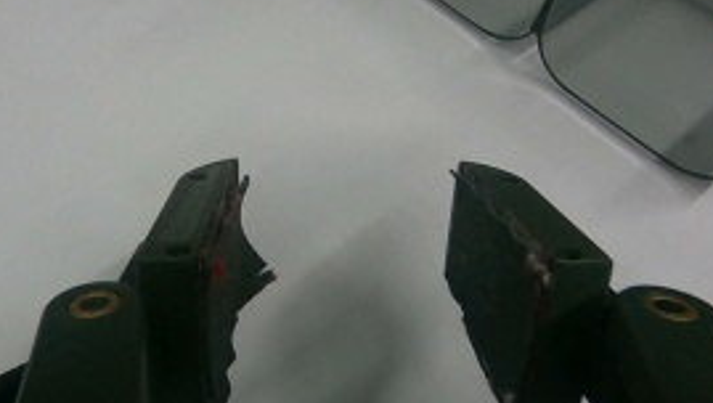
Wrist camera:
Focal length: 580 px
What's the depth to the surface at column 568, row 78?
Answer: 0.160 meters
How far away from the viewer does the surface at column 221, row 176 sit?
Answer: 0.090 meters
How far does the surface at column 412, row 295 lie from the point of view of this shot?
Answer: 0.127 meters
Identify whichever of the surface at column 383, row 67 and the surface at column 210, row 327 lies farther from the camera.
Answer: the surface at column 383, row 67
